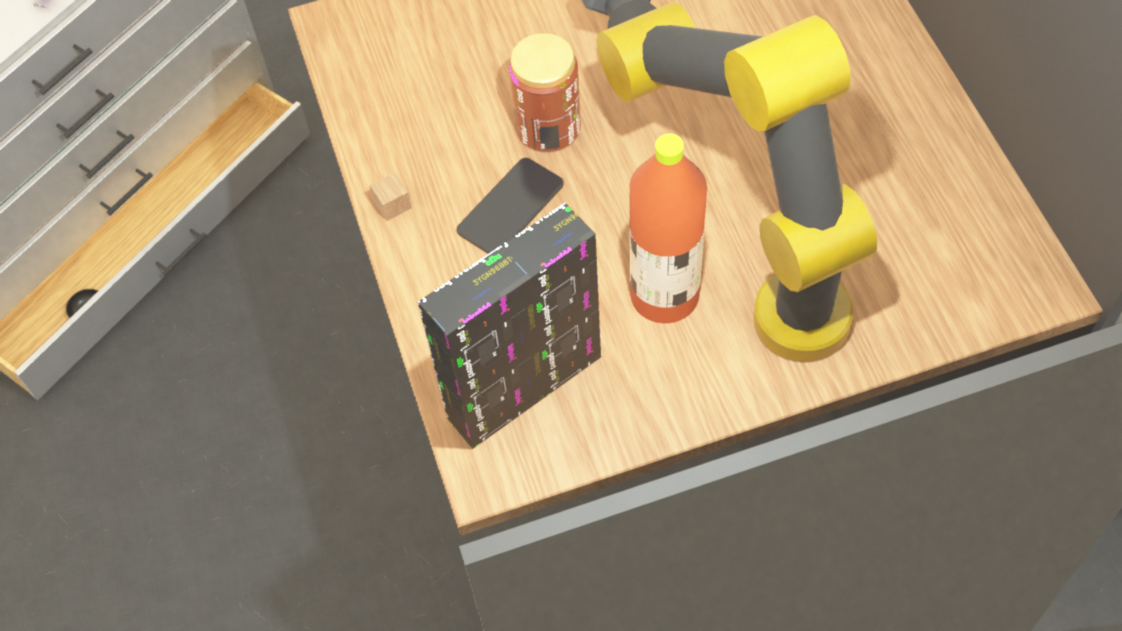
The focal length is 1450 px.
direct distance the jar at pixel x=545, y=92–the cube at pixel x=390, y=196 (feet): 0.8
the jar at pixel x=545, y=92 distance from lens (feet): 6.1
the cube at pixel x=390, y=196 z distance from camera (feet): 6.2
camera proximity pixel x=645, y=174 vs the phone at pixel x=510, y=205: pixel x=645, y=174
